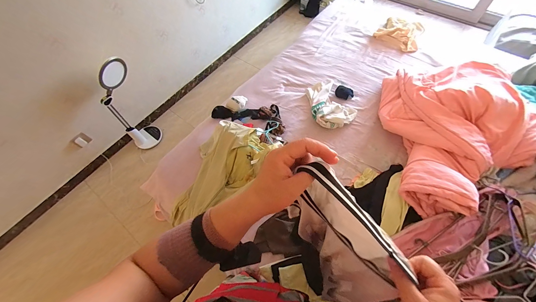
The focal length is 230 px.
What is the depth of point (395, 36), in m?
1.381
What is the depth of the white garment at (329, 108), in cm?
115.3
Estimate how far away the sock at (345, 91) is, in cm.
121.1
